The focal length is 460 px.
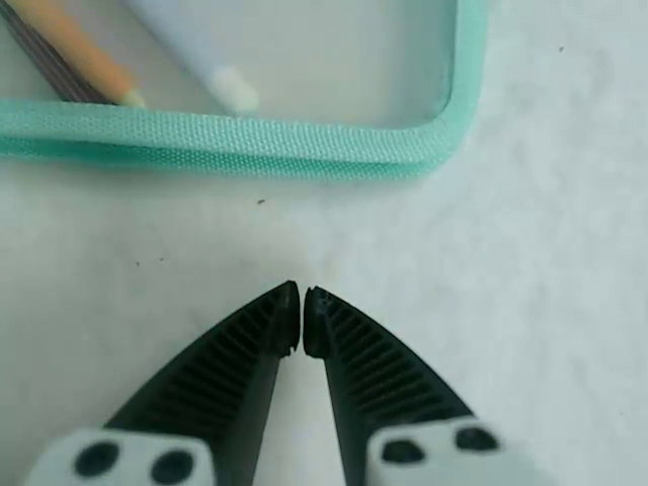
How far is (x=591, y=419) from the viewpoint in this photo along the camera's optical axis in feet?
0.539

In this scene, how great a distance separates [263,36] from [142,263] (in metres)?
0.089

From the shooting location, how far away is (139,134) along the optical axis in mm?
143

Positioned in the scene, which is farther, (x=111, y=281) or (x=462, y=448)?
(x=111, y=281)

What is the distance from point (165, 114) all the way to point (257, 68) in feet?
0.124

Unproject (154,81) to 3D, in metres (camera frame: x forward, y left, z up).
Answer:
(0.157, 0.061, 0.055)

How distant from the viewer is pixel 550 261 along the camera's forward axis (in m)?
0.169

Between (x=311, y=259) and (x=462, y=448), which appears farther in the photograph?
(x=311, y=259)

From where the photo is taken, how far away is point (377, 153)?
0.153 meters

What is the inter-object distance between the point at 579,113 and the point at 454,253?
0.244ft

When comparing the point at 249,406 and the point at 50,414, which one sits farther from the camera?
the point at 50,414

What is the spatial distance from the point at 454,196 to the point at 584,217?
5.0cm

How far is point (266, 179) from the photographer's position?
16.1 centimetres

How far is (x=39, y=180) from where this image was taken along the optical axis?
0.500ft

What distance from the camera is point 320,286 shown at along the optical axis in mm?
159

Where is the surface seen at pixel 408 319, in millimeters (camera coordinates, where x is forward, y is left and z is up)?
(162, -27, -27)

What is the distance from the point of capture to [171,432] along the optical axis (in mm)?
84

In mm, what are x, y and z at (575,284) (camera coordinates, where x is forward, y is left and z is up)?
(169, -90, -15)

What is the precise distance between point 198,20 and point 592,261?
16.7cm

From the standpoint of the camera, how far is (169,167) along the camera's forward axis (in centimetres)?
15.7

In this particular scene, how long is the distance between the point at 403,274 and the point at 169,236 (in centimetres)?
8.2
